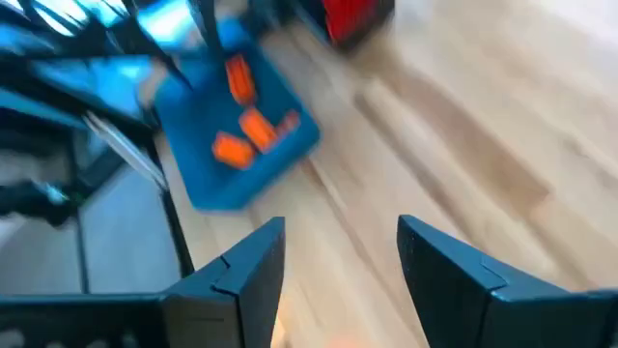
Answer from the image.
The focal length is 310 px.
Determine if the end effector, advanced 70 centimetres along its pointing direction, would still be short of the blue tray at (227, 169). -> No.
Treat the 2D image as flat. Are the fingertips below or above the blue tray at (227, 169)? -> Below.
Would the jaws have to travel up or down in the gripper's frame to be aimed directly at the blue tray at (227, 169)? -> Down.
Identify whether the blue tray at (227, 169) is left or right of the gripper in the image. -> left
